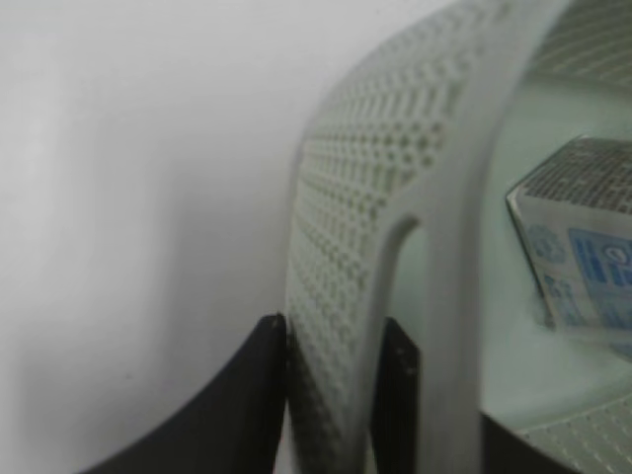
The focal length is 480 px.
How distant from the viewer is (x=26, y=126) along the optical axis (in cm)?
14.1

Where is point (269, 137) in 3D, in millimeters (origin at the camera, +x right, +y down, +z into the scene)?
(-16, -29, 167)

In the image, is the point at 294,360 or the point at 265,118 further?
the point at 265,118

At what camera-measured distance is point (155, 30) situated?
0.150 meters

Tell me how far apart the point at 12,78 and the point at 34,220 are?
0.041m

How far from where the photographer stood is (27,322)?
0.148 metres

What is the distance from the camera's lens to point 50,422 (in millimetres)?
155

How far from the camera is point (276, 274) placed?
0.174 meters

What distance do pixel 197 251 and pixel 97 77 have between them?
61mm

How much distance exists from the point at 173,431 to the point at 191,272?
96 mm

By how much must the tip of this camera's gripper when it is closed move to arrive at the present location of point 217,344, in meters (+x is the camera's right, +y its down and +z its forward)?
(-0.037, 0.008, 0.051)

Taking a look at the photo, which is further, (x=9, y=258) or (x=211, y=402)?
(x=9, y=258)

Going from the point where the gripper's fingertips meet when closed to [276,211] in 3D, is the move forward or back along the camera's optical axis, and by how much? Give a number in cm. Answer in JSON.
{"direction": "forward", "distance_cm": 5.2}

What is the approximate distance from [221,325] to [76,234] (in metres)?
0.055

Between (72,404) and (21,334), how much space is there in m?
0.028

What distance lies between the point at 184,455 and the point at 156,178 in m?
0.107

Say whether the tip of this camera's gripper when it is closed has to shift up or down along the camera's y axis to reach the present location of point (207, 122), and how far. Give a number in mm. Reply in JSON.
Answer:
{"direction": "up", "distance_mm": 67}

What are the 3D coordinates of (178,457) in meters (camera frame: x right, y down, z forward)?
(-0.018, 0.031, 0.064)

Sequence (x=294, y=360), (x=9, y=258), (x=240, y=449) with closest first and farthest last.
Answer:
(x=240, y=449) → (x=294, y=360) → (x=9, y=258)

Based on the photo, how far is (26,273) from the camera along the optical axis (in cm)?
14.6

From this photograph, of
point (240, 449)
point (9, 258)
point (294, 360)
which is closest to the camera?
point (240, 449)

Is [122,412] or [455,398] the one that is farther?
[122,412]

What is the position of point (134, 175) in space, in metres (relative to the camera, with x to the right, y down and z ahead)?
(-0.057, -0.014, 0.154)

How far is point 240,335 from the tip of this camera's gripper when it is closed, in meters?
0.061

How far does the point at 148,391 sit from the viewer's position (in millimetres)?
164

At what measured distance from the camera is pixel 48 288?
0.489 ft

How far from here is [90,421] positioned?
0.159 meters
